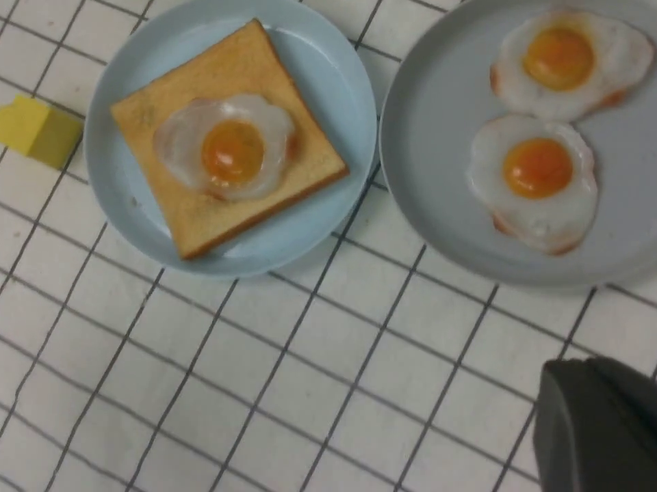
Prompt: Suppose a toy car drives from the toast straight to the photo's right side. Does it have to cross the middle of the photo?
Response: yes

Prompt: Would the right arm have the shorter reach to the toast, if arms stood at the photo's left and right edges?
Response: no

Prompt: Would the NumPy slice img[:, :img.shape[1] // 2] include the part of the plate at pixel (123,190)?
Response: yes

